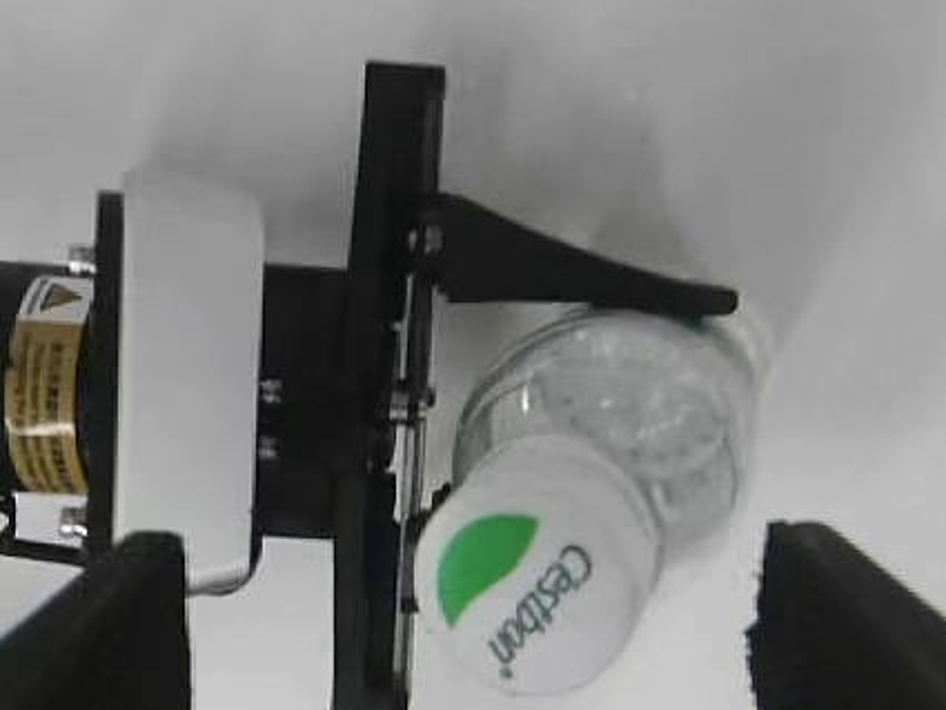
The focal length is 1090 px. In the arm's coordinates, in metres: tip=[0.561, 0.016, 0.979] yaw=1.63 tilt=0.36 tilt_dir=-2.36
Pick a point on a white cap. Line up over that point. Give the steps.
White cap: pixel (537, 559)
Spot straight below the gripper: (521, 533)
Gap right in the image ≈ 0.003 m
Gap up in the image ≈ -0.003 m
Image right, in the arm's axes = (cos(yaw), sin(yaw)) = (cos(1.63), sin(1.63)) = (-0.059, 0.998)
Image up, in the arm's axes = (-sin(yaw), cos(yaw)) = (-0.998, -0.059)
Move = gap right * image right + gap up * image up = 0.003 * (-0.059, 0.998) + (-0.003) * (-0.998, -0.059) = (0.003, 0.003) m
Target = tip + move = (0.561, 0.016) + (0.003, 0.003) = (0.564, 0.019) m
Distance to move = sqrt(0.003^2 + 0.003^2) = 0.004 m
Lined up before moving (within 0.02 m)? 0.004 < 0.02, so yes
